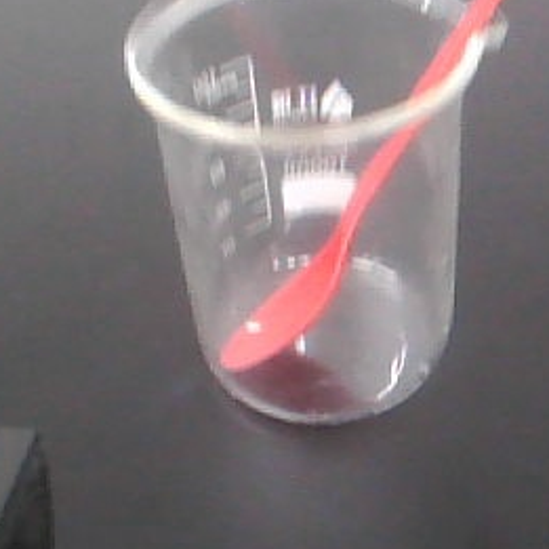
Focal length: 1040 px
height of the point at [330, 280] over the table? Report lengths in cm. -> It's 2.2 cm up.
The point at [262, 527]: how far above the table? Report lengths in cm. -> Its height is 0.0 cm.
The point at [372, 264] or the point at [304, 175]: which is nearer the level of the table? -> The point at [372, 264] is lower.
